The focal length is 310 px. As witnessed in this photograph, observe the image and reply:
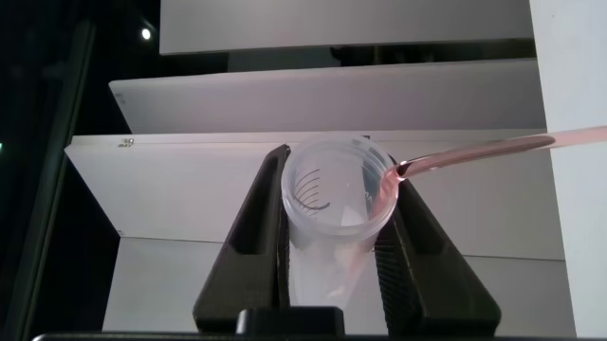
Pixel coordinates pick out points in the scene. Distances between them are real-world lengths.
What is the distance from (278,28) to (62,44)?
2.032 metres

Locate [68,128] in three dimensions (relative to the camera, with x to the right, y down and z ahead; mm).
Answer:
(-1636, -293, 2166)

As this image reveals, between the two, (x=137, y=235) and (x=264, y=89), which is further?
(x=137, y=235)

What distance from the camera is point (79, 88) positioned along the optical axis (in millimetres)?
2224

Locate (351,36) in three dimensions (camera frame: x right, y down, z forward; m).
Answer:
(0.232, -0.577, 1.325)

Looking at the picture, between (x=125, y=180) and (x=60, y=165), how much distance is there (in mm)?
1415

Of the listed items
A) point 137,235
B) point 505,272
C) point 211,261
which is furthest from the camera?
point 137,235

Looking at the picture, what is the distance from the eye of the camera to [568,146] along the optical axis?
0.267 meters

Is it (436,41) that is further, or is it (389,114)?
(436,41)

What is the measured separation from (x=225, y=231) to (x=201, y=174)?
277 millimetres

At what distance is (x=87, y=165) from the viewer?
101.9 centimetres

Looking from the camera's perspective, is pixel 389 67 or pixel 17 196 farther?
pixel 17 196

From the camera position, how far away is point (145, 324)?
3.798 ft

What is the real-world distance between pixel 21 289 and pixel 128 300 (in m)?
1.050

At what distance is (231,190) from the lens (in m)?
0.973

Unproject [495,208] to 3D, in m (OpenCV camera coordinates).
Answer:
(0.548, 0.110, 0.843)

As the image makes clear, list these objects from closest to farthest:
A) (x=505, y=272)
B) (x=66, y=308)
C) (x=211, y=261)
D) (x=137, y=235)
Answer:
(x=505, y=272)
(x=211, y=261)
(x=137, y=235)
(x=66, y=308)

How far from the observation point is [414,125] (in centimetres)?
99.2

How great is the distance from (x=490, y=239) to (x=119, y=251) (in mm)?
1372

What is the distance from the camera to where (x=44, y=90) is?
2266mm

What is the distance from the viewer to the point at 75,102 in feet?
7.230

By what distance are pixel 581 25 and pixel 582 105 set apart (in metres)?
0.068

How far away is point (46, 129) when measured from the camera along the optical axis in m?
2.277
